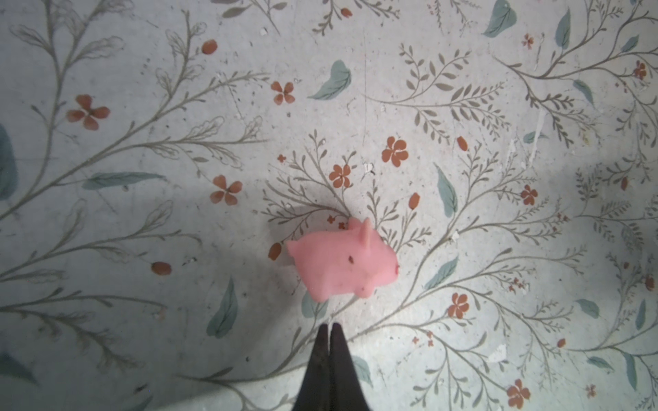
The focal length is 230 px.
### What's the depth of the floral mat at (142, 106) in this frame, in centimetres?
10.3 cm

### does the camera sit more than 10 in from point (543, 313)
no

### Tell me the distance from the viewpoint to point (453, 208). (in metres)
0.143 m

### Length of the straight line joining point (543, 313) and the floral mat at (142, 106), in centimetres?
26.2 cm

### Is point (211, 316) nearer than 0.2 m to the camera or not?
yes

